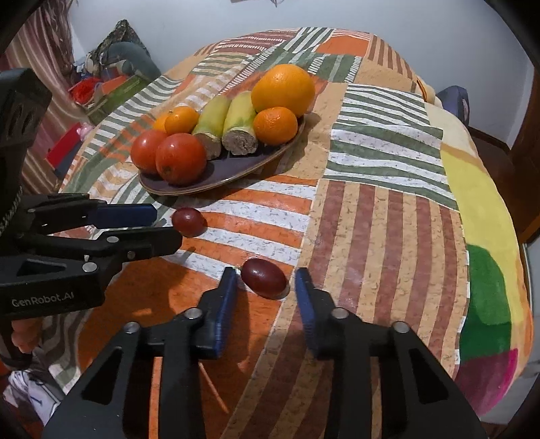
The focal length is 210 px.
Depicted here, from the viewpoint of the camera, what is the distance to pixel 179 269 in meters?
0.134

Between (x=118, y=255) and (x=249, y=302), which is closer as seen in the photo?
(x=118, y=255)

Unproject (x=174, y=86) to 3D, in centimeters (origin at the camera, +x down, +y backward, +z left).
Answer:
(-33.2, -39.2, 21.6)

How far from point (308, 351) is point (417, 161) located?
193 mm

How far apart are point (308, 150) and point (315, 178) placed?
1.52 inches

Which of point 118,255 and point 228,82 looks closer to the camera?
point 118,255

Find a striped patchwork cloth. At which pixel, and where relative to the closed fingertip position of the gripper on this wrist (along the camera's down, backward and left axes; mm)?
[371,220], offset (-39, -1, -73)

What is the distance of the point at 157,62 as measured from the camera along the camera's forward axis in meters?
1.088

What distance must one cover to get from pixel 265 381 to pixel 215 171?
169 mm

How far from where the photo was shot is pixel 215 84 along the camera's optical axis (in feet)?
1.017

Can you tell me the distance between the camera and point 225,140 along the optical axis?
0.587ft

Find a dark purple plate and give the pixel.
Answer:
[236,169]

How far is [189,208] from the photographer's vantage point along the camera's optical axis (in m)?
0.151

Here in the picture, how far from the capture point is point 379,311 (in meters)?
0.103

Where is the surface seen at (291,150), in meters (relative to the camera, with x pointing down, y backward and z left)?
(-0.069, -0.186, -0.026)

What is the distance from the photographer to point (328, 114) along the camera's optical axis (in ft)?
0.691

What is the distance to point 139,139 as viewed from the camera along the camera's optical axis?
0.172 m

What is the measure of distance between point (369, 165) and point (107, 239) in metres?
0.205

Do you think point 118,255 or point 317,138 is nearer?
point 118,255
